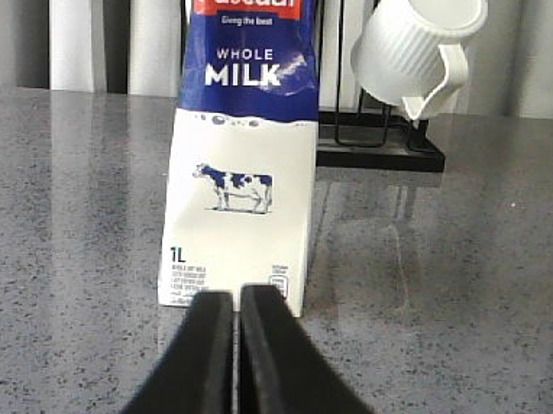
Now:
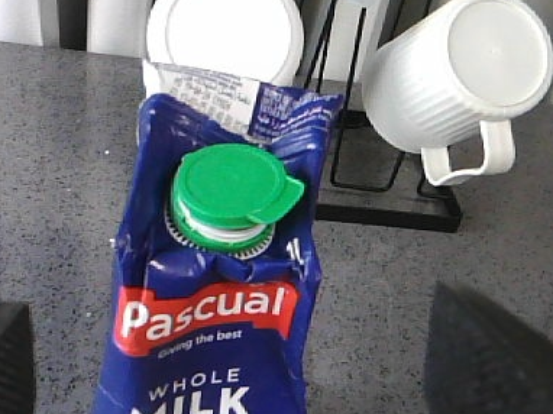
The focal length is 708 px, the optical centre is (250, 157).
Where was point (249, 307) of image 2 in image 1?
[275, 0]
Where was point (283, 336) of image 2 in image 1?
[297, 20]
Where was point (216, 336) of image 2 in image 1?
[256, 21]
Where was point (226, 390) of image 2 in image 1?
[264, 65]
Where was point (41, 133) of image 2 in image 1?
[98, 129]
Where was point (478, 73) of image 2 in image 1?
[431, 9]
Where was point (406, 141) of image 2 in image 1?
[389, 91]
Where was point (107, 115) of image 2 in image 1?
[150, 121]
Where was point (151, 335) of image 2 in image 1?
out of view
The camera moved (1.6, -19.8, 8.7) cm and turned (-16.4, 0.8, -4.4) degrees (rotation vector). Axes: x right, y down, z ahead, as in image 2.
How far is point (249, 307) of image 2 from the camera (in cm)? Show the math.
In image 1: (275, 0)
Lens distortion: small
With the camera's turn undone = (275, 0) rotated by (16.4, -0.8, 4.4) degrees = (289, -231)
Disparity in y = -231 - 307 = -538 px
Pixels from centre = -231 - 157 = -388 px
Depth = (focal length * move down - pixels from centre * move ahead) / disparity = (708 * (-19.8) - (-388) * 8.7) / (-538) = (-14018.4 - (-3375.6)) / (-538) = -10642.8 / (-538) = 19.8 cm
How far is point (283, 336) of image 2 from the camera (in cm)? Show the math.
In image 1: (297, 20)
Lens distortion: small
With the camera's turn undone = (297, 20) rotated by (16.4, -0.8, 4.4) degrees = (311, -204)
Disparity in y = -204 - 336 = -540 px
Pixels from centre = -204 - 157 = -361 px
Depth = (focal length * move down - pixels from centre * move ahead) / disparity = (708 * (-19.8) - (-361) * 8.7) / (-540) = (-14018.4 - (-3140.7)) / (-540) = -10877.7 / (-540) = 20.1 cm
